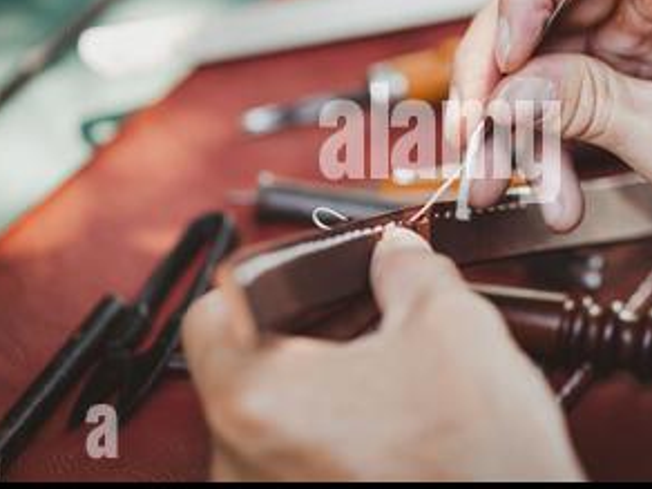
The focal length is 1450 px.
Q: How far does the black handled tool near (139, 318) lie from the point of view of this shot?
A. 20.1 inches
B. 34.9 inches
A: A.
